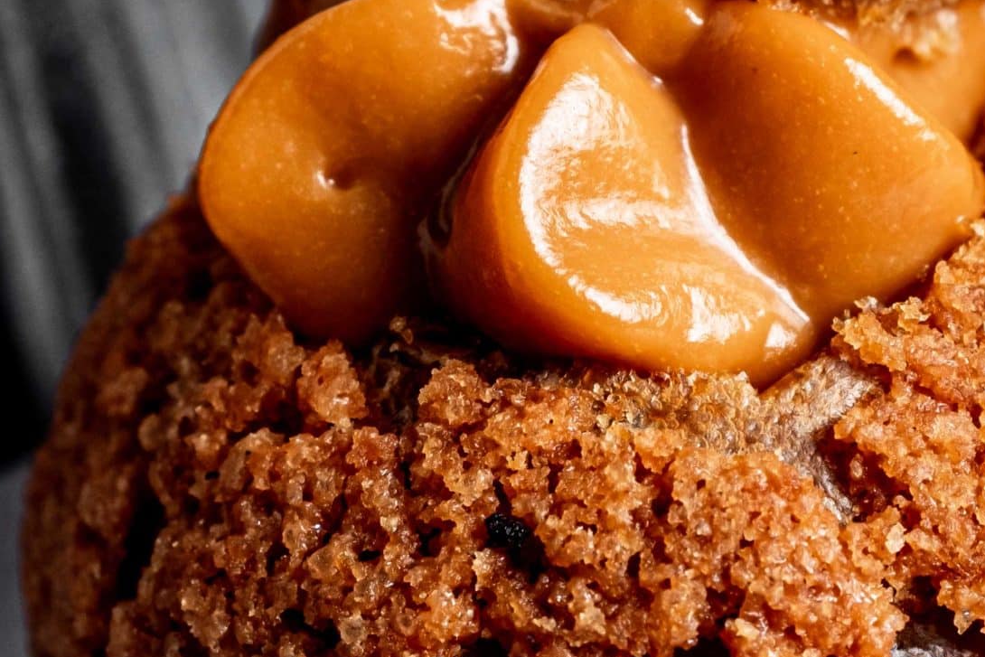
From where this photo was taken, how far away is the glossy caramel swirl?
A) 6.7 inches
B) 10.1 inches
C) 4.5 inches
A) 6.7 inches
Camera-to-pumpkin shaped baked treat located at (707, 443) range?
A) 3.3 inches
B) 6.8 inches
B) 6.8 inches
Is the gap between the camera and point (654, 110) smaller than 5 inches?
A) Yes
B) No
B) No
